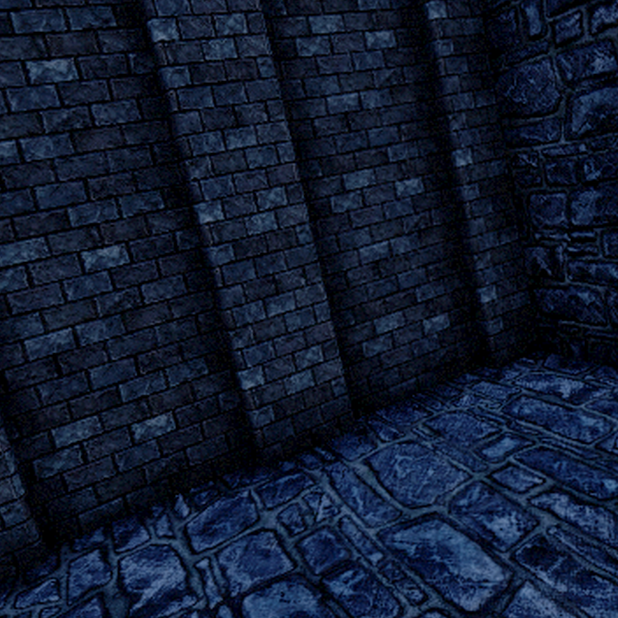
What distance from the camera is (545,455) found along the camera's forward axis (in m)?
4.26

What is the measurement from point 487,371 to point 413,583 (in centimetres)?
324

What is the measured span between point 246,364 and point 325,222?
155 cm

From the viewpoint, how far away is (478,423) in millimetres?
5024

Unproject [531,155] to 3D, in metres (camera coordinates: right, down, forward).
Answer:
(2.33, -1.61, 5.59)

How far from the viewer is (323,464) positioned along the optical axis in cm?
504

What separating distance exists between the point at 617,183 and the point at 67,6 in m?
4.83

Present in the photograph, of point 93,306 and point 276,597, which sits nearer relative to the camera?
point 276,597

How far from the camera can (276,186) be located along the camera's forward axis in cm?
500

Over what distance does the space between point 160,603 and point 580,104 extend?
5184 mm

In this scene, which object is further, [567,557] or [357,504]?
[357,504]

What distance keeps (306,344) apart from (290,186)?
1458 millimetres

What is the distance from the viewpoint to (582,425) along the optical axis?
4534mm

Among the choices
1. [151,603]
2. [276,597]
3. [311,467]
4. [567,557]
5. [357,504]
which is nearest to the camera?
[567,557]

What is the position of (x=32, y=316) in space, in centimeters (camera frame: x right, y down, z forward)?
(-213, 4, 461)

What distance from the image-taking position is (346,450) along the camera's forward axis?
5.19 m

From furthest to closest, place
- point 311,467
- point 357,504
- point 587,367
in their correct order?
point 587,367
point 311,467
point 357,504

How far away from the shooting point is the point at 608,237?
5.02 meters

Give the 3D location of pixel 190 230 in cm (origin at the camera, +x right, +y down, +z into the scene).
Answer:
(-101, -70, 497)

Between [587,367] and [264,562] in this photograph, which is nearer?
[264,562]

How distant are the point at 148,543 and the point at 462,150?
460 cm

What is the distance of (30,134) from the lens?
4.45 meters

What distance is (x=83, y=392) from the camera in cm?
481
